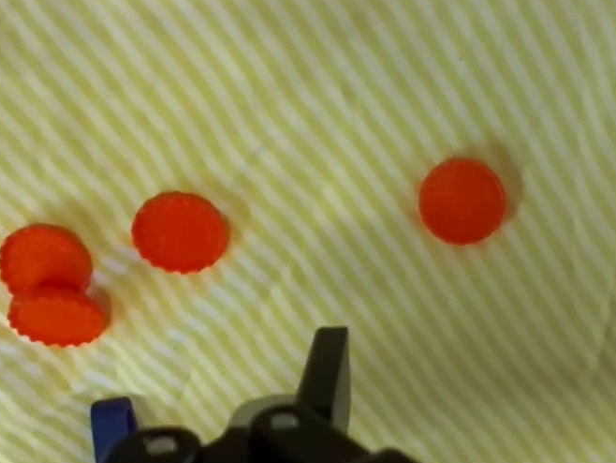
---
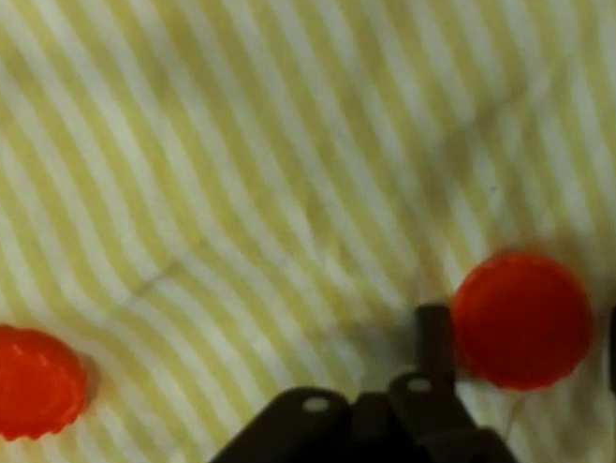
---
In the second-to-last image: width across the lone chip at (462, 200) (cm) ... 3.2
